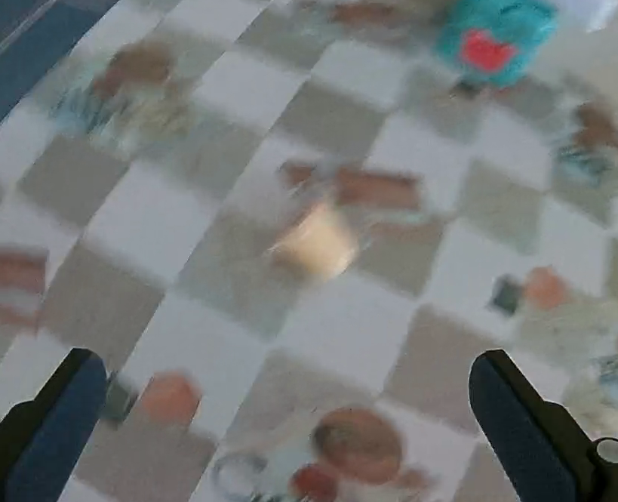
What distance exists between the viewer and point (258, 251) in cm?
26.8

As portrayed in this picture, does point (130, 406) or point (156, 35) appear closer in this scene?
point (130, 406)

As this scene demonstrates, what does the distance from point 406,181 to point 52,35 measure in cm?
30.8

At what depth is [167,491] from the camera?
211 mm

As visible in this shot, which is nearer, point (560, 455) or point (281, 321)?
point (560, 455)

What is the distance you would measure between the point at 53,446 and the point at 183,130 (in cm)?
24.9

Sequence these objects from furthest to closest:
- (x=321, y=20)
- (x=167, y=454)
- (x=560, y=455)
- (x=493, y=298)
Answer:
(x=321, y=20) > (x=493, y=298) > (x=167, y=454) > (x=560, y=455)

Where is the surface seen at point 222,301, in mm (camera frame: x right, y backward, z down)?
(-48, -254, 28)

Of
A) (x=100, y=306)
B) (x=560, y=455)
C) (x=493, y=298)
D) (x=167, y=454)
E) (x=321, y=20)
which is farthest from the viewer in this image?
(x=321, y=20)

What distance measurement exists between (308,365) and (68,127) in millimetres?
224

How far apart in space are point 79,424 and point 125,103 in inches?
10.32

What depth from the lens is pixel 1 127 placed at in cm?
27.6

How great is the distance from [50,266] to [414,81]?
0.289m

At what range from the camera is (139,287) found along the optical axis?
0.250 m

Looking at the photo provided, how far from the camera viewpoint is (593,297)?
0.285 meters

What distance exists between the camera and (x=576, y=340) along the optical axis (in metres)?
0.271

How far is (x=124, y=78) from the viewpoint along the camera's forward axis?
30.3 cm

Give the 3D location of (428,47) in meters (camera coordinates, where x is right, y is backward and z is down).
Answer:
(0.102, -0.354, -0.169)

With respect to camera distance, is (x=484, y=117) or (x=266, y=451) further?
(x=484, y=117)

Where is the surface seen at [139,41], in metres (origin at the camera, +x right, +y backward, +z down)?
(-0.131, -0.318, -0.162)

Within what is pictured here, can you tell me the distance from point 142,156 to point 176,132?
1.11 inches

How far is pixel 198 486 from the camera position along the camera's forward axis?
0.214 metres

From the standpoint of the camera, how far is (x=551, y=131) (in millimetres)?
338
